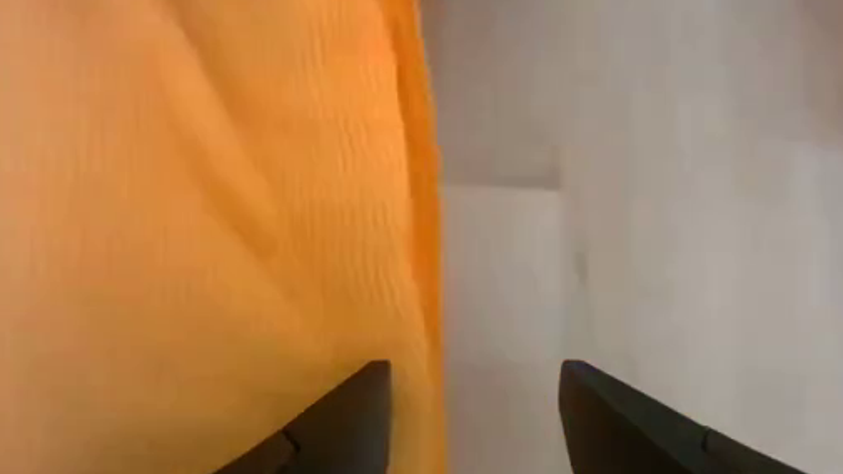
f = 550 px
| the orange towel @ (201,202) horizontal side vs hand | Left |
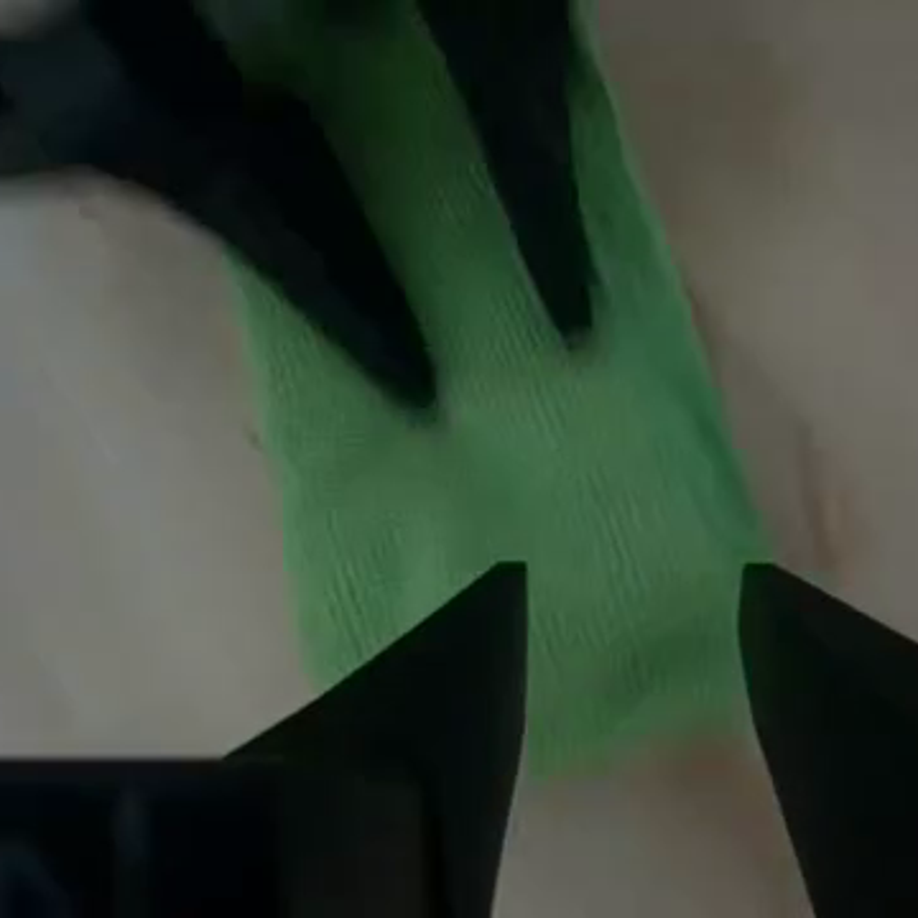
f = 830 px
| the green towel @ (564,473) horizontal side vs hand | Left |
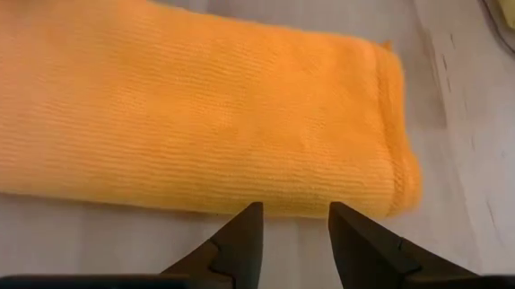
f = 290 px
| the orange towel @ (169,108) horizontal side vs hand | Left |
